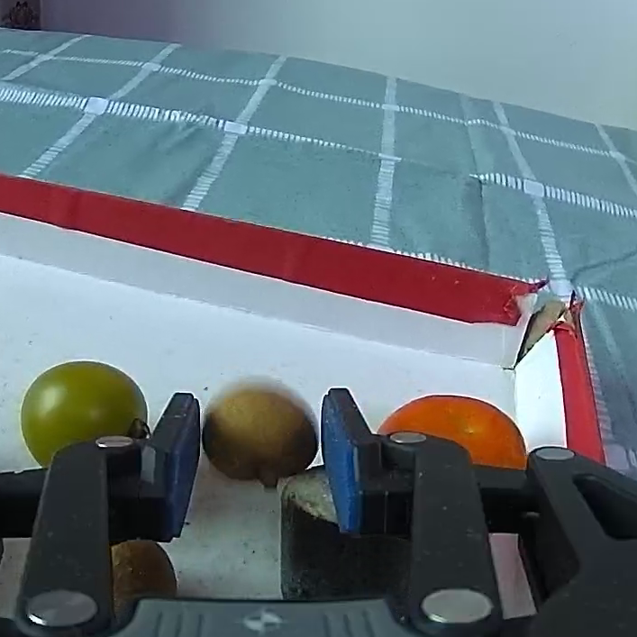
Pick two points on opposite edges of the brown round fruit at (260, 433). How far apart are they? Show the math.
True size ≈ 2.2 cm
Endpoints: (251, 481), (271, 381)
Size in the image = sqrt((271 - 251)^2 + (481 - 381)^2) = 102 px
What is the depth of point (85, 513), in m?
0.074
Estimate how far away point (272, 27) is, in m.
1.068
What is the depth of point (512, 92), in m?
0.939
